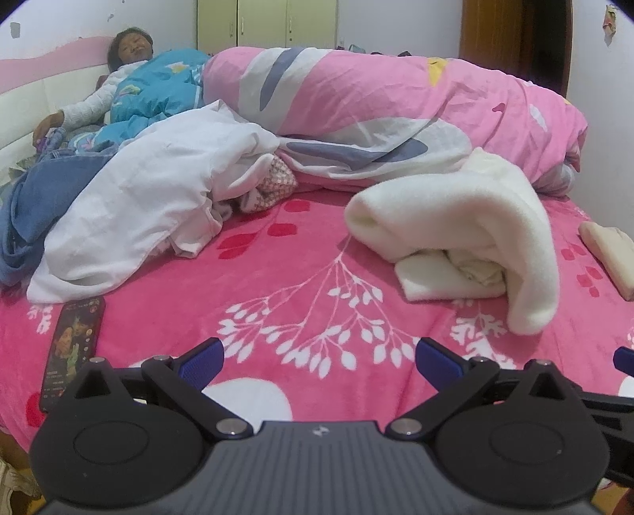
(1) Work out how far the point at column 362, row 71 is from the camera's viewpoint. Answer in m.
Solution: I'd estimate 0.437 meters.
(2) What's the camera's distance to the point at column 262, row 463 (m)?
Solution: That's 0.049 meters.
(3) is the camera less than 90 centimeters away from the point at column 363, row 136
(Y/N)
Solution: Y.
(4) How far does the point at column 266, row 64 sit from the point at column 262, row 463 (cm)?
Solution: approx 59.6 centimeters
